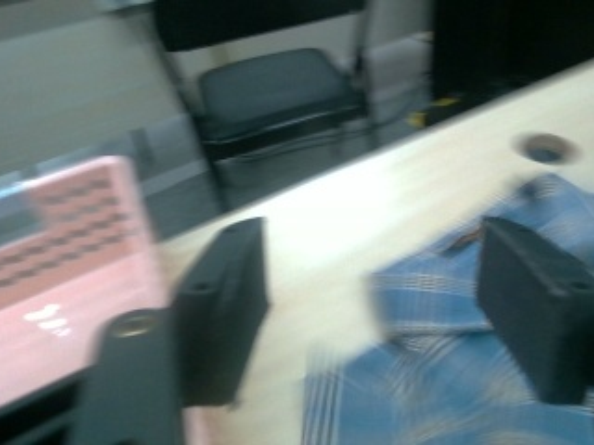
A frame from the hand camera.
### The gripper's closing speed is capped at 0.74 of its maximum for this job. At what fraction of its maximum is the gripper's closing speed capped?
0.74 of its maximum

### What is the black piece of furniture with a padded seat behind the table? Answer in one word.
Chair

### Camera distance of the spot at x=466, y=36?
121.2cm

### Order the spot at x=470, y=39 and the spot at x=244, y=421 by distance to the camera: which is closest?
The spot at x=244, y=421

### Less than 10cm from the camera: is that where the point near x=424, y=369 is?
No

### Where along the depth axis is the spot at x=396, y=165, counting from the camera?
36.9cm

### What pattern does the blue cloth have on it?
Pale stripes crossing like plaid

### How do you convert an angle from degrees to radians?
Multiply the number of degrees by pi and divide by 180.

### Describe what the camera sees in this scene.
Two dark gripper fingers reach over a pale tabletop, with blue cloth on the right and a pink plastic container on the left. Beyond the table there is a dark chair on a grey floor. The picture is rather blurry.

